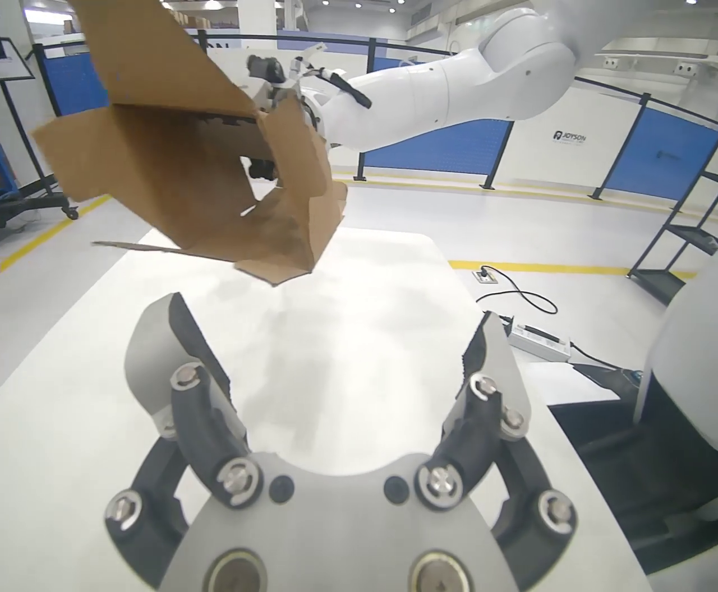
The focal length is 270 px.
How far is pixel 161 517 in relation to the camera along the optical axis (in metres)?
0.062

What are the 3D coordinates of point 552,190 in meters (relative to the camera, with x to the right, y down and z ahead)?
(2.470, -1.297, 3.042)

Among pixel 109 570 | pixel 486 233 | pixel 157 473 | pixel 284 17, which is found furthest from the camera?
pixel 284 17

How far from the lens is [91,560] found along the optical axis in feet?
0.522

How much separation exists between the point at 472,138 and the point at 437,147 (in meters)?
0.360

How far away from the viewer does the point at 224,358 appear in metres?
0.309

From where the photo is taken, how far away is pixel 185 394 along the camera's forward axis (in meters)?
0.071

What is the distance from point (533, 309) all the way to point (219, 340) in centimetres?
162.6

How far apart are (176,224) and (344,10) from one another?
6.007 meters

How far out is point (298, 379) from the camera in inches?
11.72

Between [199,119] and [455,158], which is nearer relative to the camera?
[199,119]

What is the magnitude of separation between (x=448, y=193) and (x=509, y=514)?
324.3 centimetres

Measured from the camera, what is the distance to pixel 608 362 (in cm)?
116.3

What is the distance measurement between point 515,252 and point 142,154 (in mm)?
2253

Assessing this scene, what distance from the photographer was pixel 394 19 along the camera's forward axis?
160.47 inches

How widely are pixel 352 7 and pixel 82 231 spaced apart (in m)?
5.153

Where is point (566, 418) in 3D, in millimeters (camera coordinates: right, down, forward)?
(493, 260, 564)

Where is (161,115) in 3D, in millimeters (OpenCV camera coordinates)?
(-101, -103, 142)

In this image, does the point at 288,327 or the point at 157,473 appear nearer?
the point at 157,473

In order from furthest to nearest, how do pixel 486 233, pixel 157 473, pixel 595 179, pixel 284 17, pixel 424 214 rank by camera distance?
pixel 284 17 → pixel 595 179 → pixel 424 214 → pixel 486 233 → pixel 157 473

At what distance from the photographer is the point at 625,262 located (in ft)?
6.192

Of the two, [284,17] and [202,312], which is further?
[284,17]

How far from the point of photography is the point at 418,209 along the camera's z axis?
2.440 m
